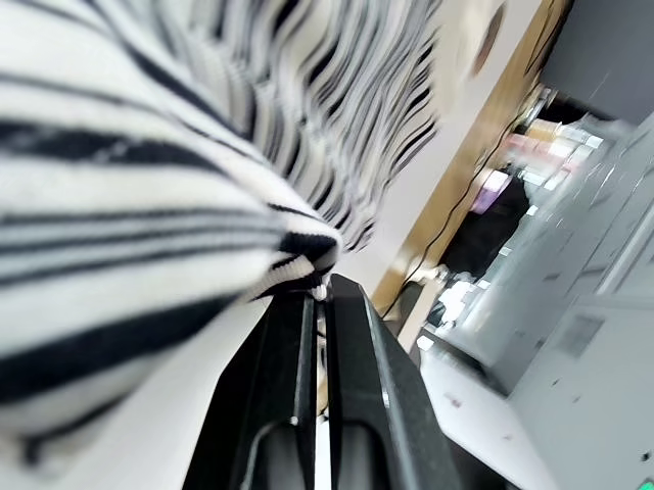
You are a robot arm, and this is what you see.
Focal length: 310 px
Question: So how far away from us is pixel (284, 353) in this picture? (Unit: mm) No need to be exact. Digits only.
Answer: 66

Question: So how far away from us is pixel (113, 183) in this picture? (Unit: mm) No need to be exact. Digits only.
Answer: 58

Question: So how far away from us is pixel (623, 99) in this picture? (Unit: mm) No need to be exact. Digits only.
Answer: 601

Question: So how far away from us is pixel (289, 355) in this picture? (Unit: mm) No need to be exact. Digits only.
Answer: 66

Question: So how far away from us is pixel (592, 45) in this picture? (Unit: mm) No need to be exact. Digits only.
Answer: 565

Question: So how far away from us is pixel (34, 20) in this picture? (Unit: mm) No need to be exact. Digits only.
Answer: 44

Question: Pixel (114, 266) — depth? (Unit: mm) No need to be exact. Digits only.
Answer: 63

